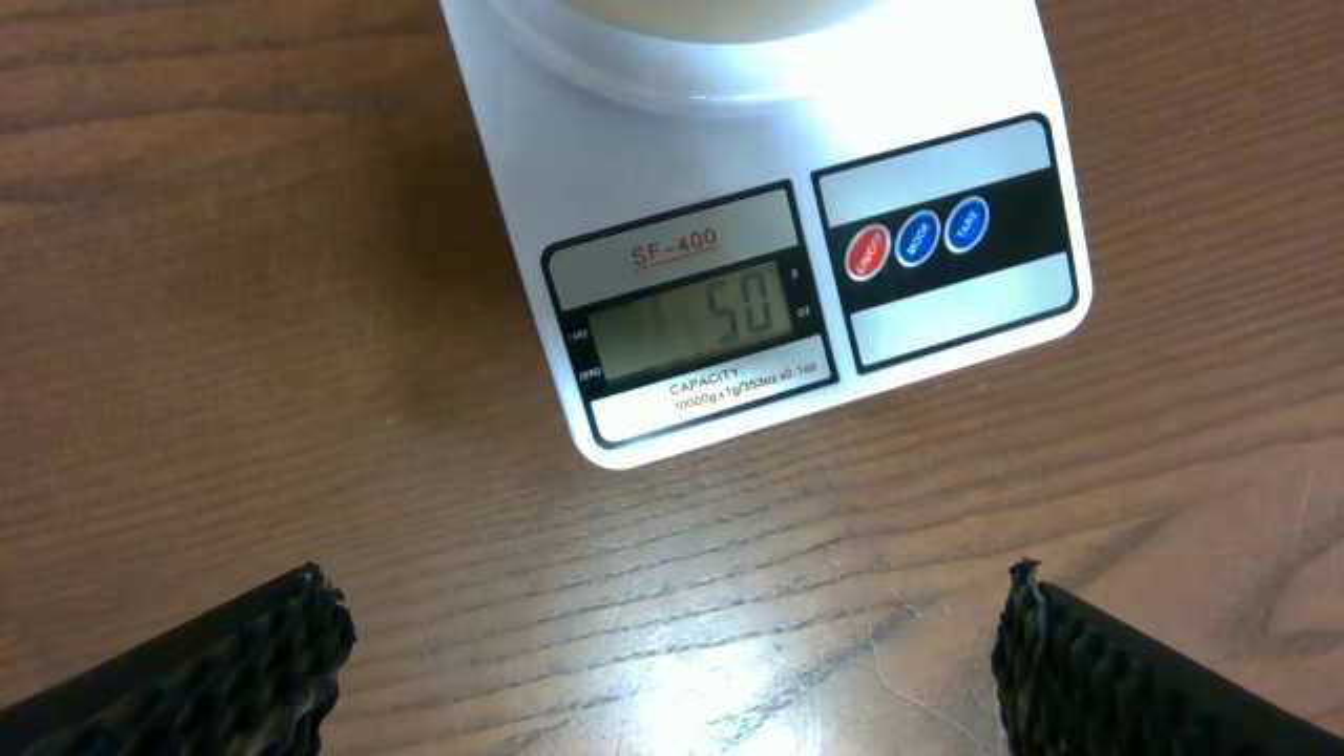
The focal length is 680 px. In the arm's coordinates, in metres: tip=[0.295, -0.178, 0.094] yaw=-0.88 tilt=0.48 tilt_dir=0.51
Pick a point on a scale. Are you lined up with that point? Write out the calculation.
Scale: pixel (790, 200)
Where the gripper would land: (639, 504)
Offset right in the image ~ 0.037 m
Offset up in the image ~ 0.082 m
Image right, in the arm's axes = (cos(yaw), sin(yaw)) = (cos(-0.88), sin(-0.88)) = (0.637, -0.771)
Image up, in the arm's axes = (-sin(yaw), cos(yaw)) = (0.771, 0.637)
Move = offset right * image right + offset up * image up = 0.037 * (0.637, -0.771) + 0.082 * (0.771, 0.637) = (0.087, 0.024) m
New position = tip + move = (0.295, -0.178) + (0.087, 0.024) = (0.382, -0.154) m
Length of the move = sqrt(0.087**2 + 0.024**2) = 0.090 m
Lined up (within 0.02 m)? 0.090 >= 0.02, so no
